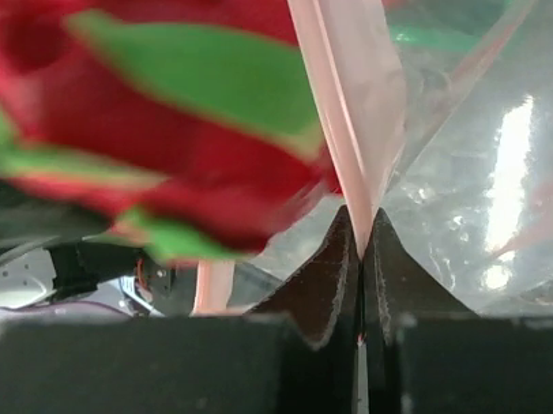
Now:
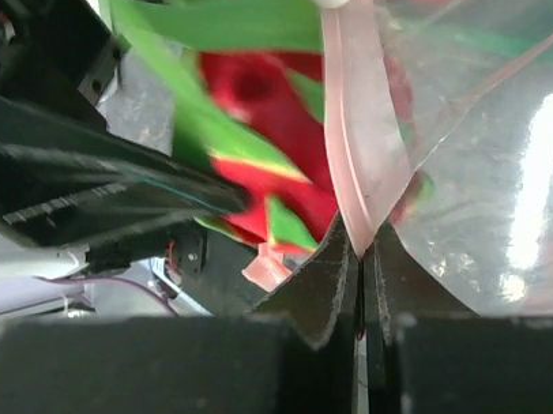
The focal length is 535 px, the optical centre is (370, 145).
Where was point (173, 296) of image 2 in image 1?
[146, 313]
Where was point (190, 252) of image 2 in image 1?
[158, 269]
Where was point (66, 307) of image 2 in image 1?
hidden
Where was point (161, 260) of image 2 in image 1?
[130, 279]
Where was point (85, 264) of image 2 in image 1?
[52, 291]
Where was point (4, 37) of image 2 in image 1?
out of view
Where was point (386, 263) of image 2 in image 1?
on the gripper
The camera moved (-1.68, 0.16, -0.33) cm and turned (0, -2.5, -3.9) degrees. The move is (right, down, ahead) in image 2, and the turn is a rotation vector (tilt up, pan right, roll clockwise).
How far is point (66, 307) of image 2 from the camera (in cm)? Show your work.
Same point in image 1: hidden, so can't triangulate
Depth ≈ 95.5 cm
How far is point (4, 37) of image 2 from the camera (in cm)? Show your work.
Same point in image 1: out of view, so can't triangulate
Depth ≈ 19.2 cm
